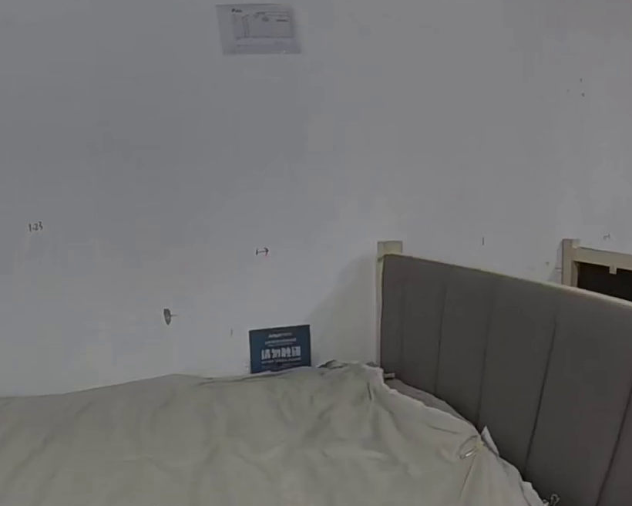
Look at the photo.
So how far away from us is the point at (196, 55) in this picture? 112.4 cm.
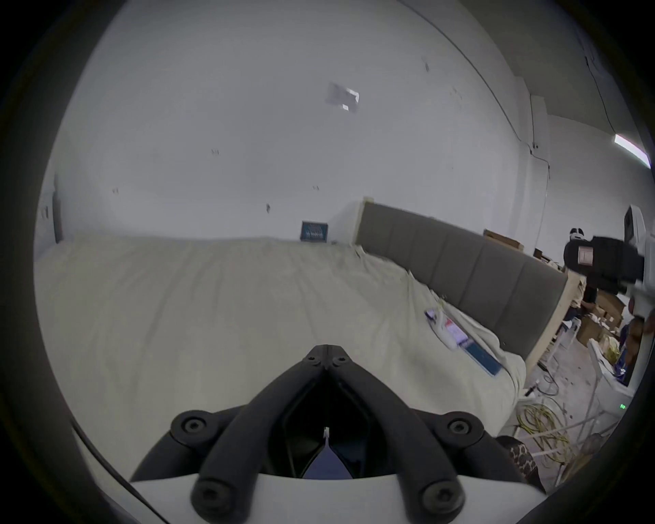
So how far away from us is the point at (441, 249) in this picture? 68.8 cm.
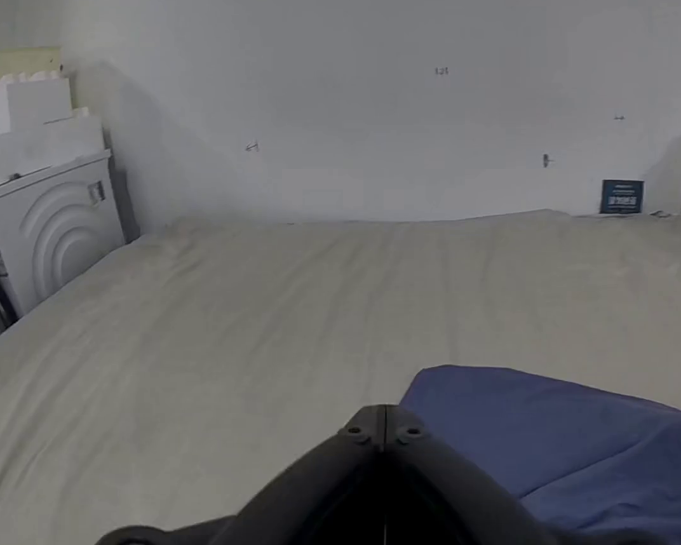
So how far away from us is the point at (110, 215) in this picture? 122.9 cm.
